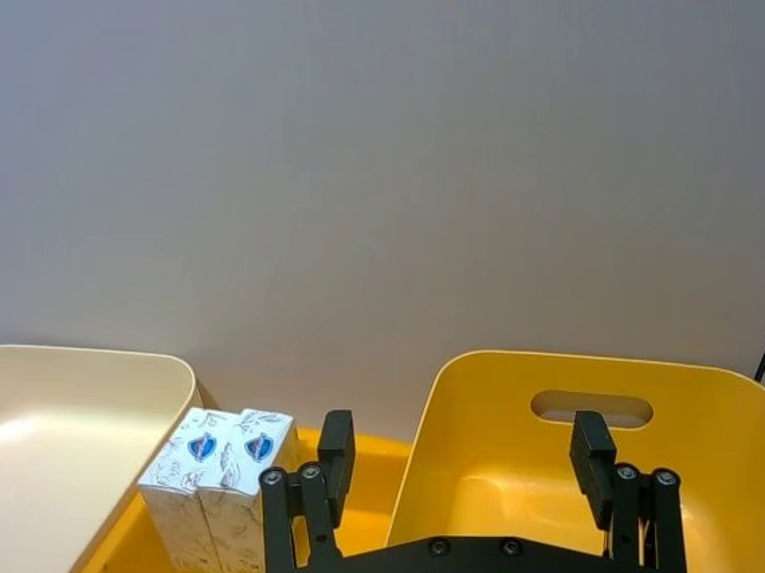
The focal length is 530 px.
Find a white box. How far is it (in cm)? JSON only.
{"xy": [263, 439], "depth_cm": 31.6}
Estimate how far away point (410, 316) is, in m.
0.351
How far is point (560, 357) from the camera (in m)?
0.341
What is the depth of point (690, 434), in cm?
35.0
